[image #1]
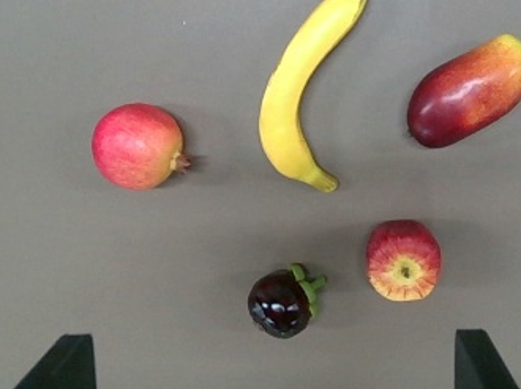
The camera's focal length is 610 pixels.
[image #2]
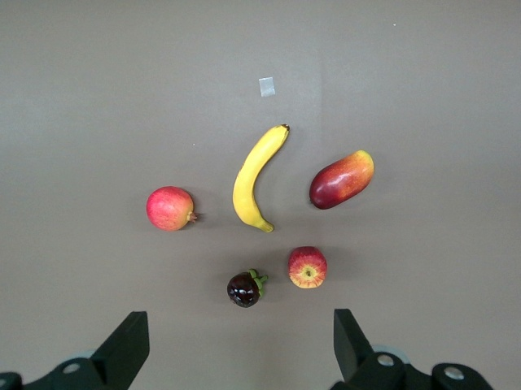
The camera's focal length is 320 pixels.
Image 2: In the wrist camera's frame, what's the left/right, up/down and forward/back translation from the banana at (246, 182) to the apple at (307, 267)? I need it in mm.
Right: 102 millimetres, down: 141 millimetres, back: 5 millimetres.
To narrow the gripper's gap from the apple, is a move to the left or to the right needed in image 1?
Right.
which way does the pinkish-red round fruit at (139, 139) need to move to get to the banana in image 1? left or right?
Right.
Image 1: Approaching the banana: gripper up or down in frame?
Up.
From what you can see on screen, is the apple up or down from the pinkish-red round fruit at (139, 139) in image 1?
Down.
